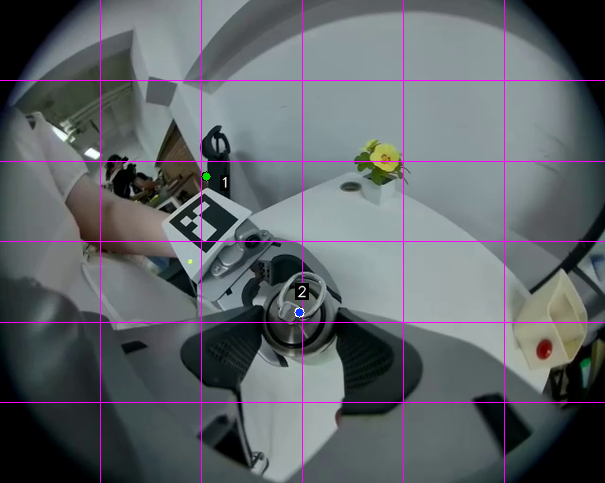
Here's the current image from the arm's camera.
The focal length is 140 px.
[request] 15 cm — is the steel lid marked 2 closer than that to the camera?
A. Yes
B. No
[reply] A. Yes
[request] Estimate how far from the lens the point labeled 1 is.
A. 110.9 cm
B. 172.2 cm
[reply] A. 110.9 cm
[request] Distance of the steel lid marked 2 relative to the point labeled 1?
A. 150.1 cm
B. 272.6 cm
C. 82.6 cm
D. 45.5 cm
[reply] A. 150.1 cm
